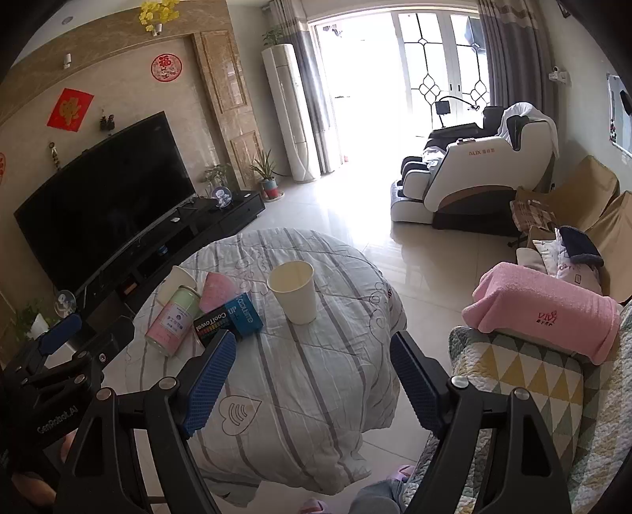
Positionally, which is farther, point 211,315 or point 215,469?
point 211,315

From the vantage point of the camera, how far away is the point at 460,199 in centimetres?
140.9

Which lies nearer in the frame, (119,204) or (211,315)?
(211,315)

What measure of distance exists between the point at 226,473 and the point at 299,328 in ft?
0.875

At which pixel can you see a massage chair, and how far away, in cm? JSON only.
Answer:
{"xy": [486, 174], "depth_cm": 119.6}

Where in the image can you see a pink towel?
(544, 311)

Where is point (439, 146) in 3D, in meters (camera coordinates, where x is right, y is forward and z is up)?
(1.069, 1.652, 1.043)

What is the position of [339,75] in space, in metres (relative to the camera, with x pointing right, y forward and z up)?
(0.365, 2.461, 2.606)

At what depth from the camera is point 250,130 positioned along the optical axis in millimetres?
2253

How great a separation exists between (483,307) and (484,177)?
1139 millimetres

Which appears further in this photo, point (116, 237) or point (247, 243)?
point (116, 237)

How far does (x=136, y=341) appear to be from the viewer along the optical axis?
427mm

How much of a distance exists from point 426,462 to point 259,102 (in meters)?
3.152

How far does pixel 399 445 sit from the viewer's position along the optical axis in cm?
73.2

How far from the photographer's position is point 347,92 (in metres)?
2.588

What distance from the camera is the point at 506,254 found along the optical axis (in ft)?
4.383

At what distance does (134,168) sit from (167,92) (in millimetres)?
797

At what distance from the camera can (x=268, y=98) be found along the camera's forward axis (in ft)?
7.571

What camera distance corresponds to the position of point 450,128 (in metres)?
1.502
